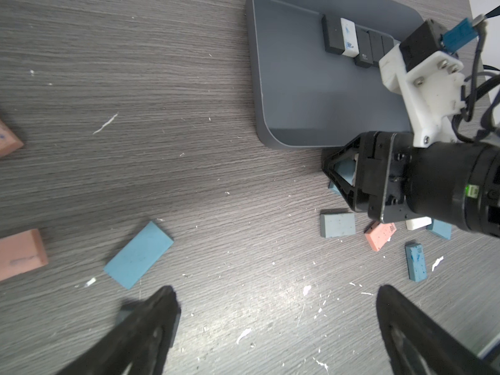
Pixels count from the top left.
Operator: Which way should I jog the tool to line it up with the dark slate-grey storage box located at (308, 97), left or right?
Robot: Right.
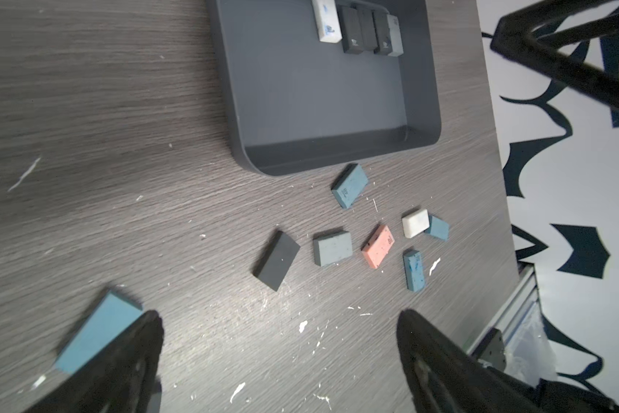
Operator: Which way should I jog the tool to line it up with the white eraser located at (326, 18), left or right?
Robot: Right.
